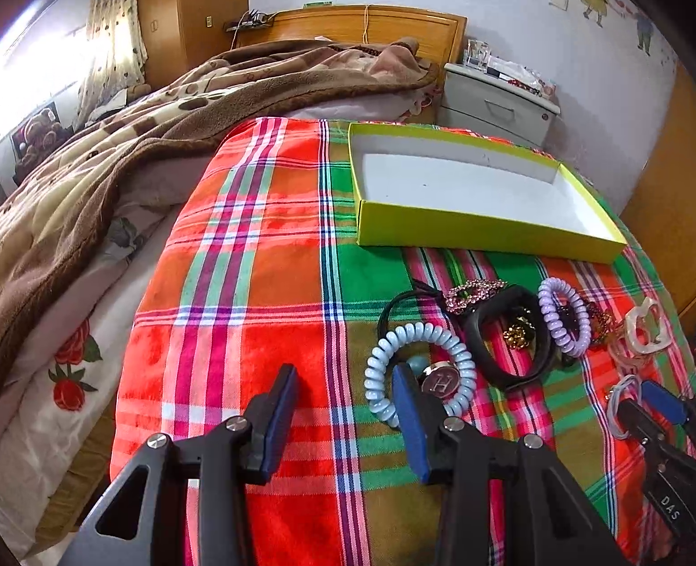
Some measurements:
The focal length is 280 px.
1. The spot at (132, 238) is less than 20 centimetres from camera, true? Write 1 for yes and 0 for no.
0
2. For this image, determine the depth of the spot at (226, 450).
About 6.1 centimetres.
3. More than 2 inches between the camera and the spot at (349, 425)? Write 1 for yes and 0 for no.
1
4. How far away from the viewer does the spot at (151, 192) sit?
About 30.3 centimetres.
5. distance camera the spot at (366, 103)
About 51.8 centimetres.
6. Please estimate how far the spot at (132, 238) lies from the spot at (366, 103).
About 52.5 centimetres.
